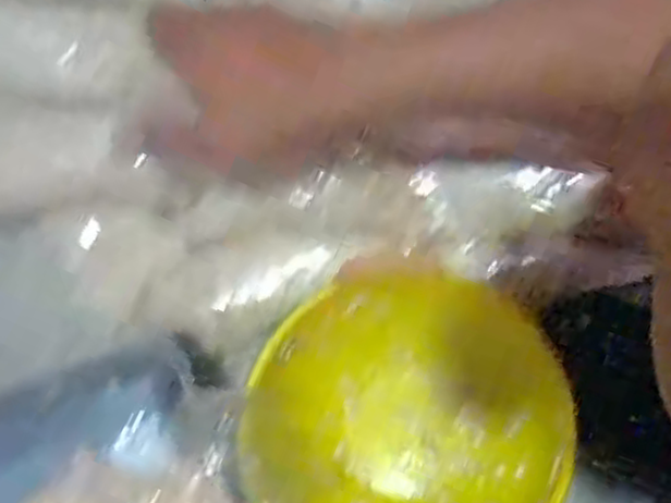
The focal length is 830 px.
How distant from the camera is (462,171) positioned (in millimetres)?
576

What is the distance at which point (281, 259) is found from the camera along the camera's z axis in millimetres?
607

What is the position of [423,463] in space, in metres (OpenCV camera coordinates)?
(0.064, 0.154, 0.595)

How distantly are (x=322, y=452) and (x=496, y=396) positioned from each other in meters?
0.132

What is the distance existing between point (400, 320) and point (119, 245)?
21.2cm

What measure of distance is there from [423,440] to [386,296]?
10.8cm

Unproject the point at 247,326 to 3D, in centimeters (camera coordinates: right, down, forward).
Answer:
(-6.4, 5.5, 61.2)

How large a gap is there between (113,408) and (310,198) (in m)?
0.196

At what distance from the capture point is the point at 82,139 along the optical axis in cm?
60.9

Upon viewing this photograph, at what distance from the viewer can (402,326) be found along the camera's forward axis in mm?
603

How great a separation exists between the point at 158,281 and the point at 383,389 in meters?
0.183

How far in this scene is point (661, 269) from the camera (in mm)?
559

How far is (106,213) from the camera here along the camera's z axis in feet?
2.000

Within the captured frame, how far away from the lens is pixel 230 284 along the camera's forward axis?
0.609m

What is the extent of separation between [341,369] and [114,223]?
19.6 cm

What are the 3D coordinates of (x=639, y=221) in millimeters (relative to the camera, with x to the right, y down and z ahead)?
(208, -20, 556)

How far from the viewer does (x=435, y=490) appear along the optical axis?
1.932ft

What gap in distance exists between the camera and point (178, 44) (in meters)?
0.590
